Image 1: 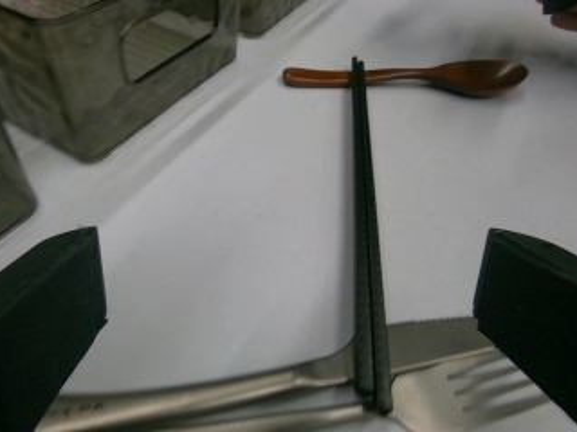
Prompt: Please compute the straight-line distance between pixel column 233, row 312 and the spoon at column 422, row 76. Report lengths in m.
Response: 0.227 m.

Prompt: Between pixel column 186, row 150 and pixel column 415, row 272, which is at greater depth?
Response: Pixel column 186, row 150.

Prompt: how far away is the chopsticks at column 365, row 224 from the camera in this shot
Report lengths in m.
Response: 0.197 m.

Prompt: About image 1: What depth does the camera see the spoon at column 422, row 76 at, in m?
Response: 0.293 m.

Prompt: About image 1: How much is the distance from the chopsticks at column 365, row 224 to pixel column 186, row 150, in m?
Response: 0.107 m.

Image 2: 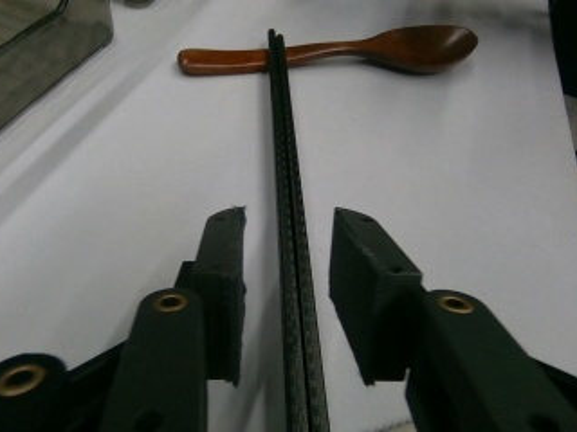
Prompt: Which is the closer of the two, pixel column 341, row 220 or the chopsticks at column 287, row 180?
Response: Pixel column 341, row 220.

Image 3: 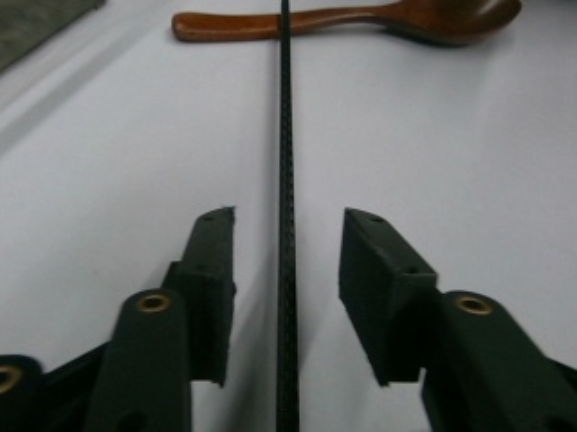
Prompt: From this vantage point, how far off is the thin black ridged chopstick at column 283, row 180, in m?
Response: 0.148 m.

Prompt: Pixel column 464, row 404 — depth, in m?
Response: 0.061 m.

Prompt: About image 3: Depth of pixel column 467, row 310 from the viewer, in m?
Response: 0.069 m.

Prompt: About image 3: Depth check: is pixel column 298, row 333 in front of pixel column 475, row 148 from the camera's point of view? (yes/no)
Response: Yes.

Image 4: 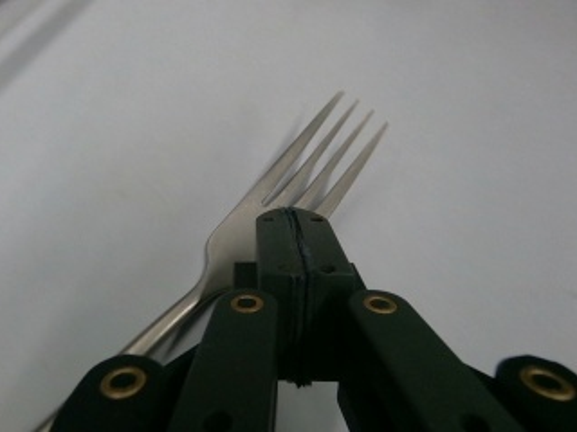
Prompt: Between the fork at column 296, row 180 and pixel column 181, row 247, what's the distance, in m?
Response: 0.041 m.

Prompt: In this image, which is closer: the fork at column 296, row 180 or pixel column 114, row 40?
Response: The fork at column 296, row 180.

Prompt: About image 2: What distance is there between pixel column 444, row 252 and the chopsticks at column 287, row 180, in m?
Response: 0.073 m.

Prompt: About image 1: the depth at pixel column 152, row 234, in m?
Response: 0.181 m.

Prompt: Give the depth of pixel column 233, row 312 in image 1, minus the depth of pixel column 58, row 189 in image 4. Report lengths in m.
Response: 0.049 m.

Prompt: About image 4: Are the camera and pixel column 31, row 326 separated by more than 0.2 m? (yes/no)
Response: No.

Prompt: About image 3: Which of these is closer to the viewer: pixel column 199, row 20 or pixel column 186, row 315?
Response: Pixel column 186, row 315.

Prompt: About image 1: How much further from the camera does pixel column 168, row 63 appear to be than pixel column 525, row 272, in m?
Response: 0.142 m.

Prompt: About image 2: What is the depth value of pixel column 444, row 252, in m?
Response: 0.170 m.

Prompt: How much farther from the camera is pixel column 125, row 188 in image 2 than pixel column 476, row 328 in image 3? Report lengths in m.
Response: 0.091 m.

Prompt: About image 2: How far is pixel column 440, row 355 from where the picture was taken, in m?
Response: 0.062 m.

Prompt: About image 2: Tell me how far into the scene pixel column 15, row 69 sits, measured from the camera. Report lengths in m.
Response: 0.150 m.

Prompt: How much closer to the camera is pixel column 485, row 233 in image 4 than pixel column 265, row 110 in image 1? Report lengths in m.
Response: 0.124 m.

